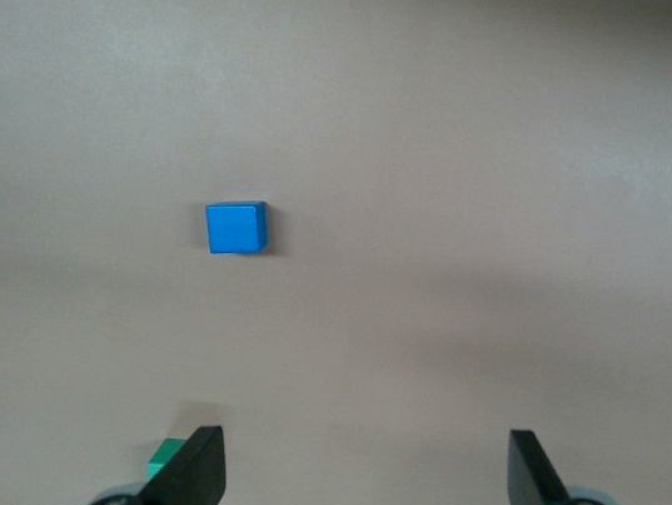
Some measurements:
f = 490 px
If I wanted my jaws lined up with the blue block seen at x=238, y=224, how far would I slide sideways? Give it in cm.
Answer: Left by 15.2 cm.
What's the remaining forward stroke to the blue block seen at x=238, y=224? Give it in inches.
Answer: 13.2 in.
